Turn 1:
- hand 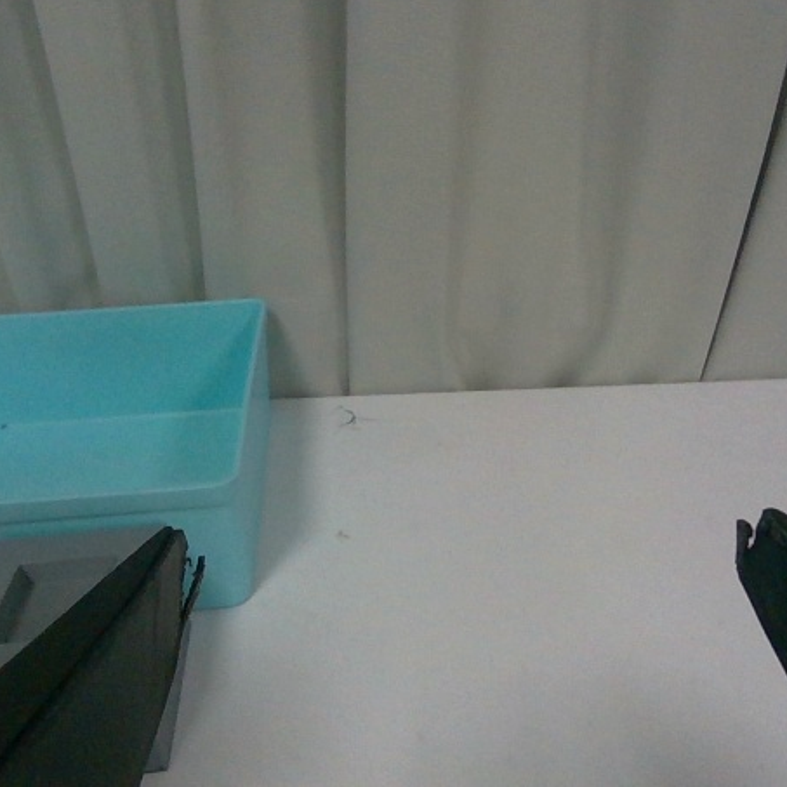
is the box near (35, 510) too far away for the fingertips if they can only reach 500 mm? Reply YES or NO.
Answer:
NO.
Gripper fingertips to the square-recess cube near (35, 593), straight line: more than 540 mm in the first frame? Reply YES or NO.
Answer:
NO.
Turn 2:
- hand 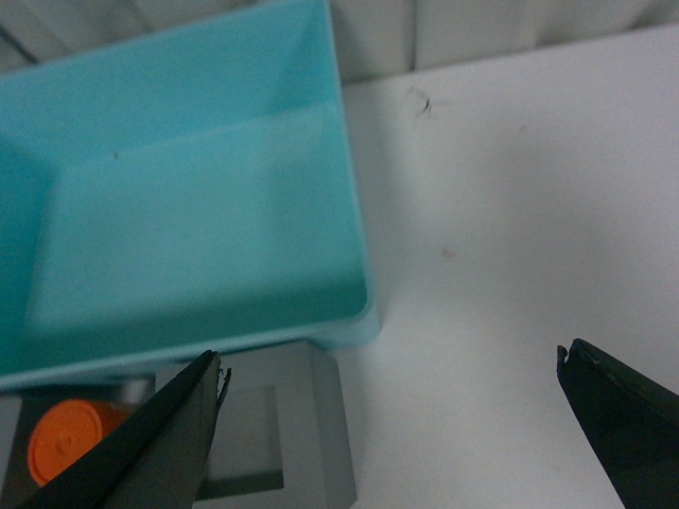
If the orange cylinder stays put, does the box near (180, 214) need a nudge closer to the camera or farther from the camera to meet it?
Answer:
closer
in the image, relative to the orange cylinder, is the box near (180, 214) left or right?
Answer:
right
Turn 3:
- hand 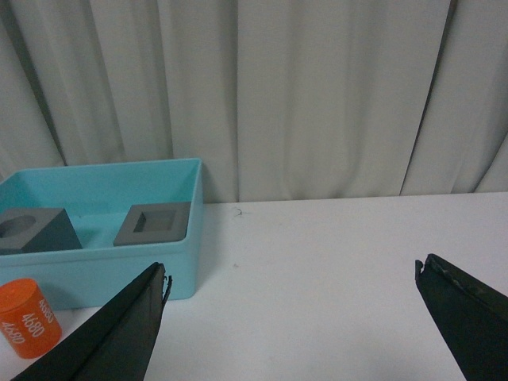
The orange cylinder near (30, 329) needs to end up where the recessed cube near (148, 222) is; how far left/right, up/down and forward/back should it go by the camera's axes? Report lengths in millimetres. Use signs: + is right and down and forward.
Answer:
[89, -103, 113]
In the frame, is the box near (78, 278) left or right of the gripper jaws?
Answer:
left
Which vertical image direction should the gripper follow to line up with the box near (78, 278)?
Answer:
down
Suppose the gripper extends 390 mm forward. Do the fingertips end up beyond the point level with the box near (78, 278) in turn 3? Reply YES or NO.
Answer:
YES.
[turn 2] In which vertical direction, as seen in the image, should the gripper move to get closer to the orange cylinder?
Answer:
down
